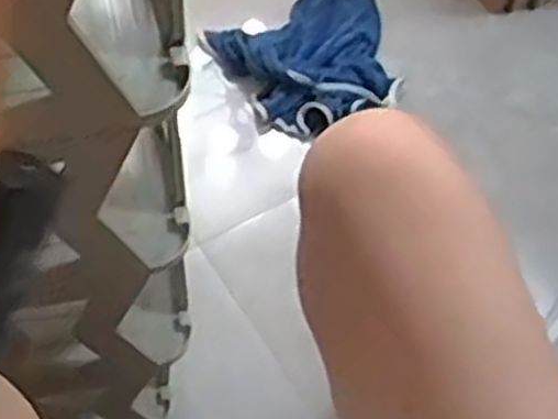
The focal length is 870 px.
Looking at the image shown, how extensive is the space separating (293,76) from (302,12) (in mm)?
109

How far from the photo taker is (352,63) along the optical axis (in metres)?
1.199

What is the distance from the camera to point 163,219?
2.163 ft

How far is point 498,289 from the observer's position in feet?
1.732

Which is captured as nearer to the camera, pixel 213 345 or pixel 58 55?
pixel 58 55

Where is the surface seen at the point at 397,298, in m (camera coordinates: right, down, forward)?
(0.070, 0.054, 0.530)

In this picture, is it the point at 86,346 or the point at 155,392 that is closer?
the point at 86,346

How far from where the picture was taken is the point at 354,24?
1.232m

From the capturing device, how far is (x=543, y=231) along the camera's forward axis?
117.1 cm

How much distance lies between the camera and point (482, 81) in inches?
46.35

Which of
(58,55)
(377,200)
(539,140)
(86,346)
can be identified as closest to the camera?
(58,55)

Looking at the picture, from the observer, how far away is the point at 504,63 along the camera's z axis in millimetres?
1190

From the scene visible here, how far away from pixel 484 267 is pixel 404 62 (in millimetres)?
716

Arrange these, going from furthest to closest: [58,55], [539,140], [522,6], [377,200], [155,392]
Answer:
1. [522,6]
2. [539,140]
3. [155,392]
4. [377,200]
5. [58,55]

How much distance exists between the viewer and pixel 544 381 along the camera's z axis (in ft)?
1.713

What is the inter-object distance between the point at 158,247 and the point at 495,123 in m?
0.661

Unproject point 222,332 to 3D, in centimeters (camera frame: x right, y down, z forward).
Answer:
(-6.3, 13.6, 95.8)

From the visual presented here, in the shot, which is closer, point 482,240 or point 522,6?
point 482,240

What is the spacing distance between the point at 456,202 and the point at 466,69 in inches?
27.31

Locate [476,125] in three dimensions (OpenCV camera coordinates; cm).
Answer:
(25.7, -10.9, 117.4)

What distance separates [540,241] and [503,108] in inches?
7.13

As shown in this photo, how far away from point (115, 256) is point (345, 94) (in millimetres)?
624

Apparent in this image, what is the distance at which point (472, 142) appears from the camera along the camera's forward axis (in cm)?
117.7
